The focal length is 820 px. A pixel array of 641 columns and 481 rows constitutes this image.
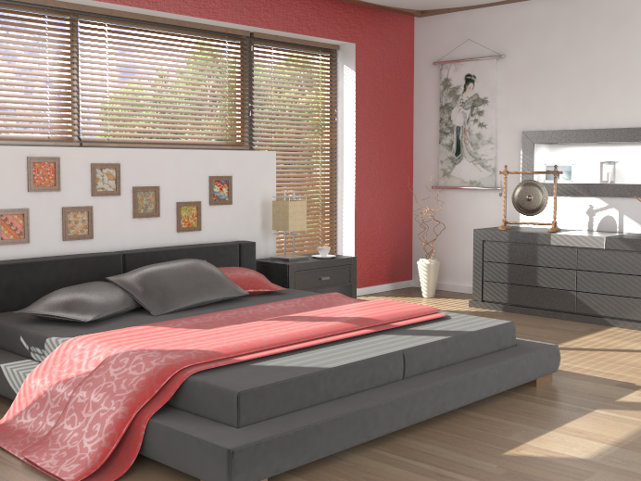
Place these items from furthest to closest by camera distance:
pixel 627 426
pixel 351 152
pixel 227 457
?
pixel 351 152 → pixel 627 426 → pixel 227 457

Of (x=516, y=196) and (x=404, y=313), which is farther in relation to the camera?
(x=516, y=196)

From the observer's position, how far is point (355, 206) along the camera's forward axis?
6.87 metres

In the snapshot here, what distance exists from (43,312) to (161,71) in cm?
225

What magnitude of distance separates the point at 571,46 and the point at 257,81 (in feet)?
7.96

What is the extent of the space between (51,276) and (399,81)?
12.4 ft

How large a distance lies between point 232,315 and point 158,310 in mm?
452

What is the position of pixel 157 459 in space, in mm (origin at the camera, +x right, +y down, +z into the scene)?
(-571, 767, 2893)

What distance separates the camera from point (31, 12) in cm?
494

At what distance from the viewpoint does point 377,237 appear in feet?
23.3

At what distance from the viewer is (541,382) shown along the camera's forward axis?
13.5 feet

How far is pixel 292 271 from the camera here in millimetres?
5602

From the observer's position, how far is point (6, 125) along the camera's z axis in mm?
4810

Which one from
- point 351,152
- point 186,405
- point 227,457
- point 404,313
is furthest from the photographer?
point 351,152

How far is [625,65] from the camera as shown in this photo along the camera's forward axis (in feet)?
19.8

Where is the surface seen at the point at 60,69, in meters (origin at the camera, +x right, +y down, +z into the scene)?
(-1.61, -1.06, 5.05)

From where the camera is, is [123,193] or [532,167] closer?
[123,193]

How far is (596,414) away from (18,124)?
11.7 ft

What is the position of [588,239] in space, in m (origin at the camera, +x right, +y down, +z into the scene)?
(1.86, -0.01, 5.73)

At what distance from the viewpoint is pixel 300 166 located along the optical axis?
663 cm

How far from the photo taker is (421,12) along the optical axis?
6.87 m

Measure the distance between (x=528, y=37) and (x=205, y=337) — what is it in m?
4.26

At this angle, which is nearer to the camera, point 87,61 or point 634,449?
point 634,449
